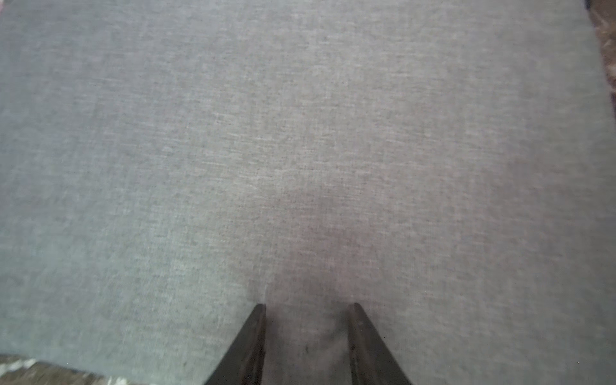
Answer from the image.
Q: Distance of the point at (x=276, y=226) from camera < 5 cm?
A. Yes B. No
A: B. No
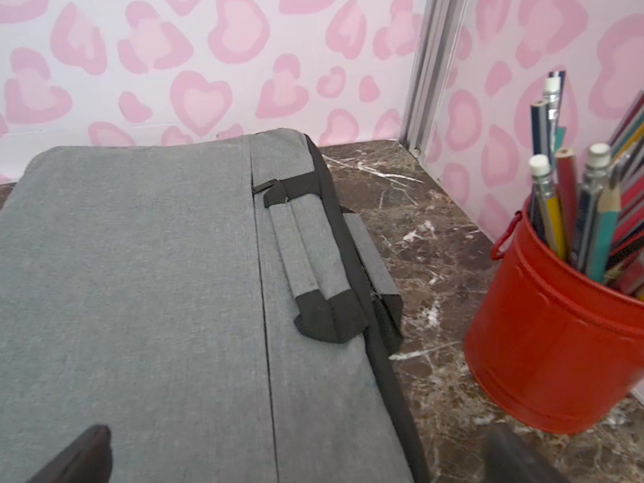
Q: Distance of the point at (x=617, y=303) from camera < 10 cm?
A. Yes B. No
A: B. No
